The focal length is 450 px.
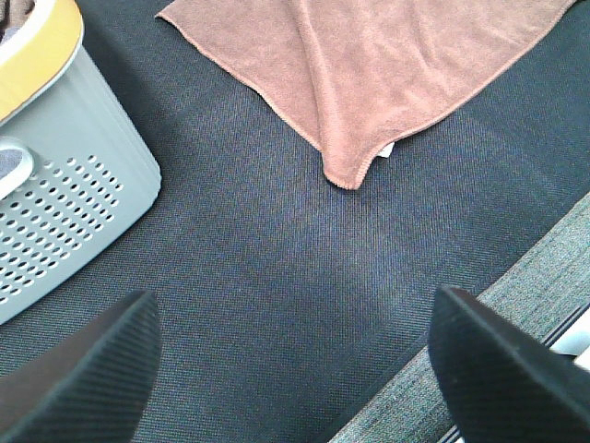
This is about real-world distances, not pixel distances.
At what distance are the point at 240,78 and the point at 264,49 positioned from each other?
0.141ft

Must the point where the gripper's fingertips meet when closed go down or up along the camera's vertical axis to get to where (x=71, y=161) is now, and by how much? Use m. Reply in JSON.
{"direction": "up", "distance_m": 0.057}

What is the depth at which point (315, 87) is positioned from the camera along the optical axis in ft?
1.39

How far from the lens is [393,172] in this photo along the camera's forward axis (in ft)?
1.25

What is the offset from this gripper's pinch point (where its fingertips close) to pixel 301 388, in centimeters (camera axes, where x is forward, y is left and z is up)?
(19.6, -0.6, -9.7)

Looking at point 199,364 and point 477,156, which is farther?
point 477,156

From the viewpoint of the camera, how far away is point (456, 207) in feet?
1.19

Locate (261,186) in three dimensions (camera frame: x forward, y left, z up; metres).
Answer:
(0.390, 0.028, 0.012)

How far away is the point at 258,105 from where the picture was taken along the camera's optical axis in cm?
43.0

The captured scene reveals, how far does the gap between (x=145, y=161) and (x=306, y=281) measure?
15.7cm

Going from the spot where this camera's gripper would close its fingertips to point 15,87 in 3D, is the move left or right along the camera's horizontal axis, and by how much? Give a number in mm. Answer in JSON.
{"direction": "left", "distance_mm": 135}

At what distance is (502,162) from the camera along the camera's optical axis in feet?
1.23

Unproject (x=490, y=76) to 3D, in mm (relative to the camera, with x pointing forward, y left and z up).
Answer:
(412, -177, 112)

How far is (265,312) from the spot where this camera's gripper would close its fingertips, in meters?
0.23

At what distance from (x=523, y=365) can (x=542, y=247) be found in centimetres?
29.6

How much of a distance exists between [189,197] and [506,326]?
12.93 inches

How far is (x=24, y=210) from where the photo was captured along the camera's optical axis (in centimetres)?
29.1

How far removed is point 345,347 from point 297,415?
0.06m

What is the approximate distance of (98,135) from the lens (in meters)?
0.30

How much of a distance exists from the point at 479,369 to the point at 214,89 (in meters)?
0.40

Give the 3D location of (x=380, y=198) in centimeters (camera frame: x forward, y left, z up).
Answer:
(37.2, -7.1, 0.2)

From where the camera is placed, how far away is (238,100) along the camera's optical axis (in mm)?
436

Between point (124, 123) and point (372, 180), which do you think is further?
point (372, 180)

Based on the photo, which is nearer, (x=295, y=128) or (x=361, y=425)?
(x=361, y=425)

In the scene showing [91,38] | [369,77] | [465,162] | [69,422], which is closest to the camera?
[69,422]

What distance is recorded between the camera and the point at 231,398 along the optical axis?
31.9 cm

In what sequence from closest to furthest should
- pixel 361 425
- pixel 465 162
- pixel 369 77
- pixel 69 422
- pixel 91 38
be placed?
pixel 69 422, pixel 361 425, pixel 465 162, pixel 369 77, pixel 91 38
